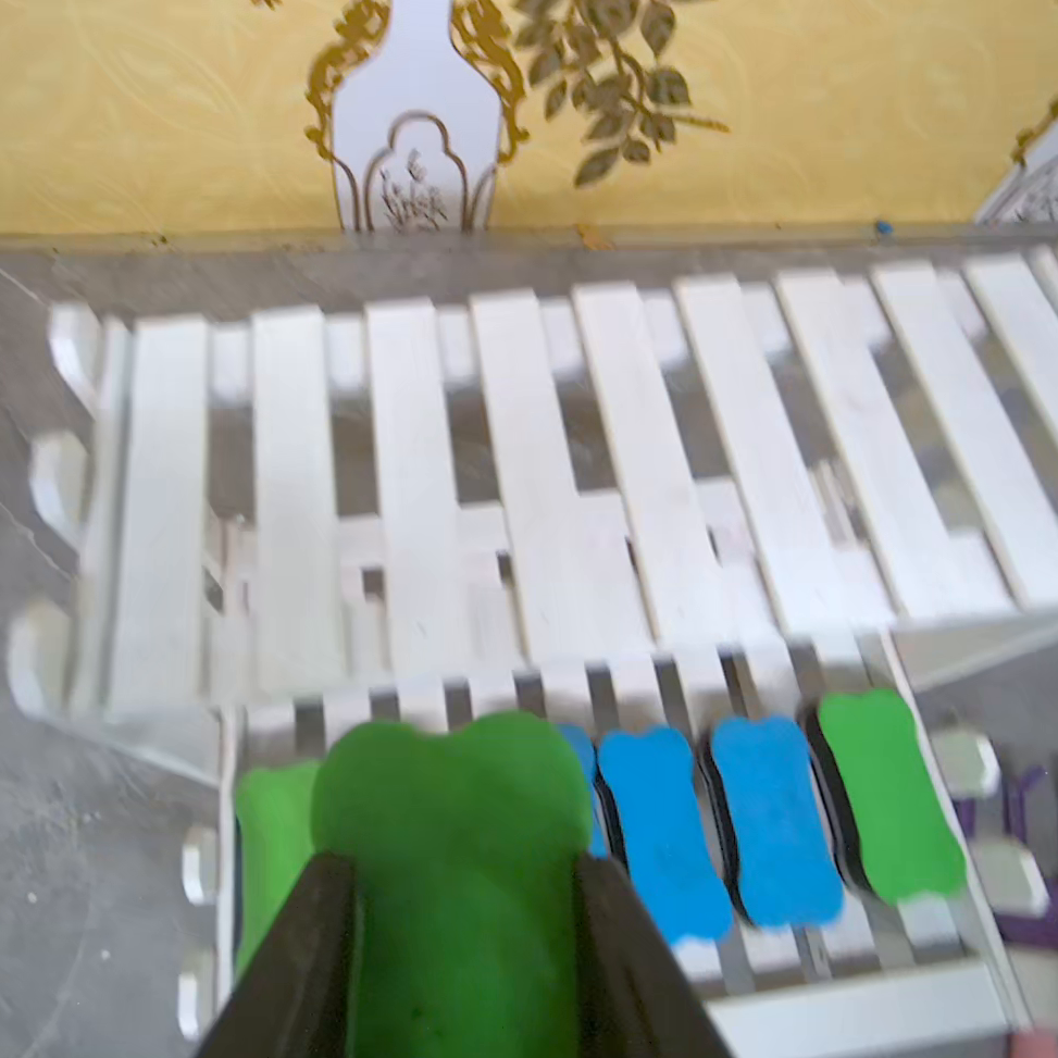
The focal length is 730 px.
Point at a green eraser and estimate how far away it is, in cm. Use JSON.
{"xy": [912, 860], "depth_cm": 27.2}
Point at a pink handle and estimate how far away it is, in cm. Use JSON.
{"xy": [1035, 1050], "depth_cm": 36.4}
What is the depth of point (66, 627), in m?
0.159
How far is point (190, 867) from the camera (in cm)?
24.7
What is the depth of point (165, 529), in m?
0.177
